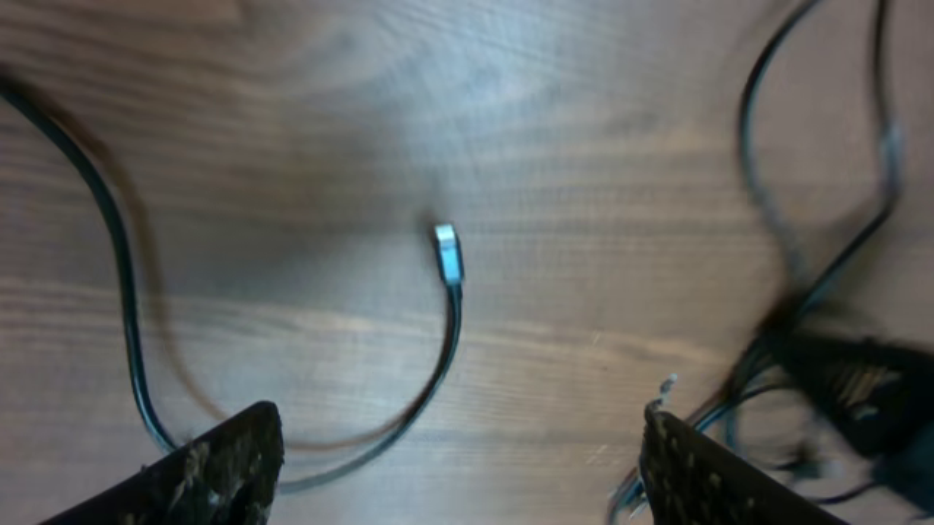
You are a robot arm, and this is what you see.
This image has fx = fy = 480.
What is the Euclidean distance from the gripper fingertips to the small connector at [445, 235] (centimetres)? Answer in a sentence.
Answer:
That's about 13.6 cm.
